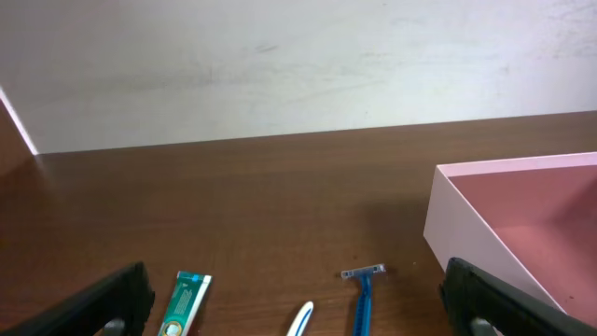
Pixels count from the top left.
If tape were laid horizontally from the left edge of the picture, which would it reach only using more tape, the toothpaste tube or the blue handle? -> the blue handle
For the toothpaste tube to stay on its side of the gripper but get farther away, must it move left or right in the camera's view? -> left
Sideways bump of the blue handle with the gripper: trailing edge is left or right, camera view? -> left
